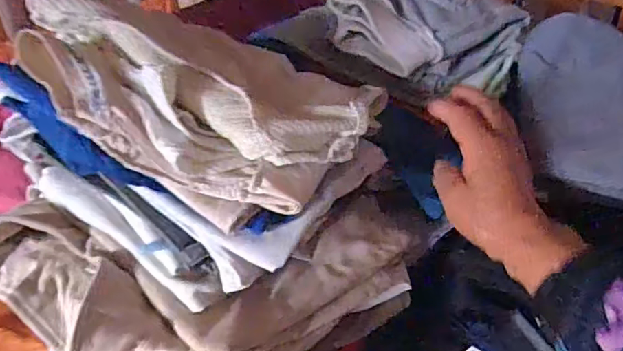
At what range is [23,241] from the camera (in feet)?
1.392

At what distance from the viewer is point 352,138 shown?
1.210 ft

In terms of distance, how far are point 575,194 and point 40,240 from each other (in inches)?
17.12

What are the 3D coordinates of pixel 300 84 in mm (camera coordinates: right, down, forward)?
(-7, -68, 421)

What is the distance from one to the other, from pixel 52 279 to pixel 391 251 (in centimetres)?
25.1

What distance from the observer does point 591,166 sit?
44.9cm

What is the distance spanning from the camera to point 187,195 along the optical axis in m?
0.339

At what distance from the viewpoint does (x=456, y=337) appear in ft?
1.712

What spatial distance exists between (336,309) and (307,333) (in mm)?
32

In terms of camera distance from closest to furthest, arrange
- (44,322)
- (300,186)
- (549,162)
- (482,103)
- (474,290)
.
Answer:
(300,186), (44,322), (482,103), (549,162), (474,290)

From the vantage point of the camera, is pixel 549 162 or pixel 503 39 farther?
pixel 503 39

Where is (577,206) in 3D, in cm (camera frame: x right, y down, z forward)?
(23.2, 2.7, 45.2)

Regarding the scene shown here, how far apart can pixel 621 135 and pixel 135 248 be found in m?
0.415

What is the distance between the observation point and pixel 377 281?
42.8 centimetres

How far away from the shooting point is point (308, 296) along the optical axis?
391mm

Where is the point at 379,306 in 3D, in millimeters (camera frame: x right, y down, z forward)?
(57, 108, 433)

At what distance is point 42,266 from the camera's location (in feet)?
1.287

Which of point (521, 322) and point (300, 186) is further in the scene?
point (521, 322)

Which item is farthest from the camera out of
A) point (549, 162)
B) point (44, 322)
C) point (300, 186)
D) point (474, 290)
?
point (474, 290)

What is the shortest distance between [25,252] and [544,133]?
1.420ft

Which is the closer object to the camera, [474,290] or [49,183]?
[49,183]

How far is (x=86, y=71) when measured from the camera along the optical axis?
36.3cm

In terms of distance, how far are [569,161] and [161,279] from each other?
347mm
